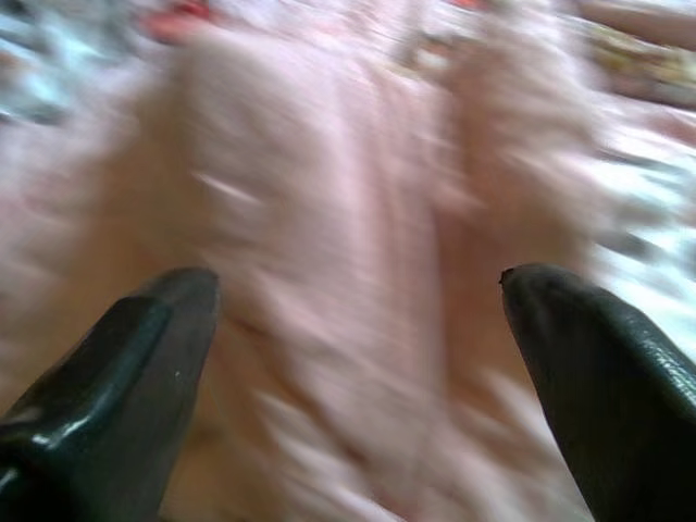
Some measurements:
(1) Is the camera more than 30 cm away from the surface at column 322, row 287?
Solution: no
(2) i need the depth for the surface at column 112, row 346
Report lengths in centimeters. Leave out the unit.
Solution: 6.3
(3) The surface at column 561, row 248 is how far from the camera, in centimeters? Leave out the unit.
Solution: 14.5
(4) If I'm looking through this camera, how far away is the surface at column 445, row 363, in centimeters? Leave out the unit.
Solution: 16.0
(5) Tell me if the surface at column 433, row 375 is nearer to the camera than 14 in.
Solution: yes
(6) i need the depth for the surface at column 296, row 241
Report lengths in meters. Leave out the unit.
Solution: 0.145
